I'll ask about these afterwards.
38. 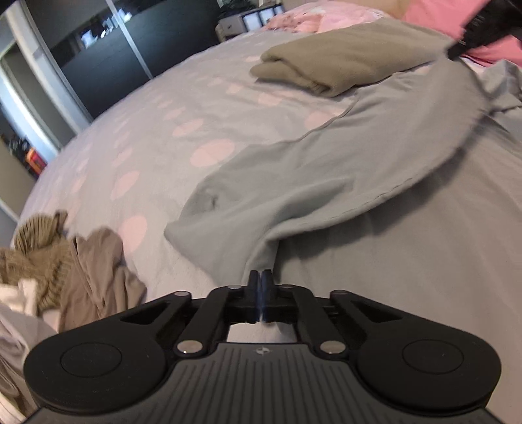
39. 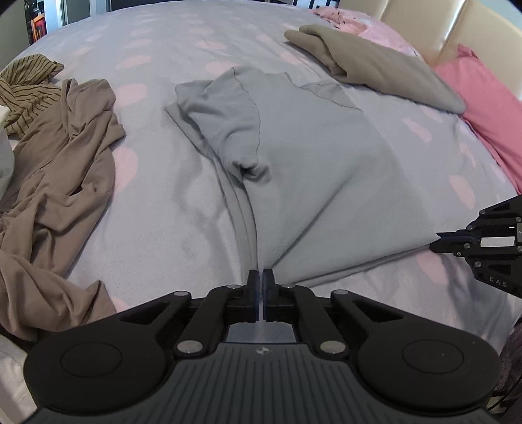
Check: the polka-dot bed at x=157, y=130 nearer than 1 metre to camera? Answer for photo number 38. Yep
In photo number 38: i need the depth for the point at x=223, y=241 0.195 metres
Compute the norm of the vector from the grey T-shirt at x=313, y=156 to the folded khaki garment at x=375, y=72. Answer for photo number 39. 0.349 metres
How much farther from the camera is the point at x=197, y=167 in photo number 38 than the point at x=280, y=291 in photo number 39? 0.236 metres
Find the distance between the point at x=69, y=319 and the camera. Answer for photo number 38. 0.210 metres
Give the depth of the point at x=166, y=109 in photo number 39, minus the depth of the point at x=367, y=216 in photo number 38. 0.051 metres
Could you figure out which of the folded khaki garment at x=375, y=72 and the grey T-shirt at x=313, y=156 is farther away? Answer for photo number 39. The folded khaki garment
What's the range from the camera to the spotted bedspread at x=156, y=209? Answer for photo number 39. 0.182 metres
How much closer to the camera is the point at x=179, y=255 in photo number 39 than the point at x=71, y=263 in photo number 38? 0.103 metres
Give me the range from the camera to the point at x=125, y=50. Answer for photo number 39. 0.371 metres
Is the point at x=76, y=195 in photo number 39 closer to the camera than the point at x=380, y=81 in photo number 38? Yep
